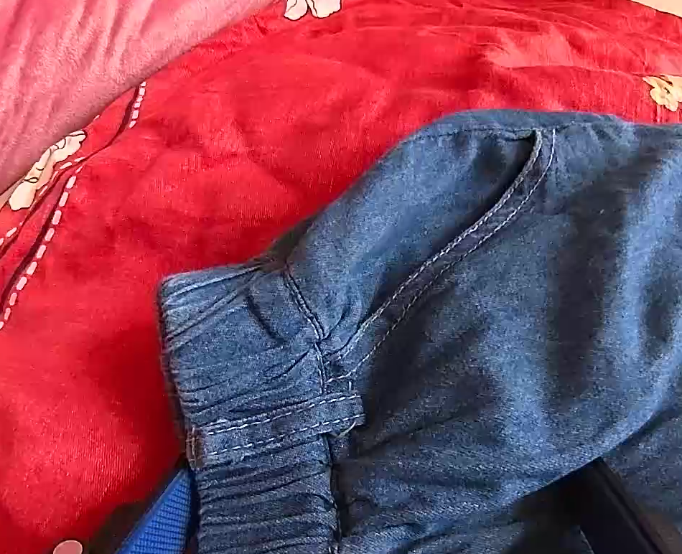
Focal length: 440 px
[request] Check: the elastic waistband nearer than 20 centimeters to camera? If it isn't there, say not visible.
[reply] yes
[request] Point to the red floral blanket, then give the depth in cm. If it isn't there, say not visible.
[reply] (x=258, y=120), 18.6 centimeters
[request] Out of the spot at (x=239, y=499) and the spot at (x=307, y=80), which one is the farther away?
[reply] The spot at (x=307, y=80) is deeper.
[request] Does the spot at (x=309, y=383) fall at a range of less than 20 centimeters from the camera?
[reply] yes
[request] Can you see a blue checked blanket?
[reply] no
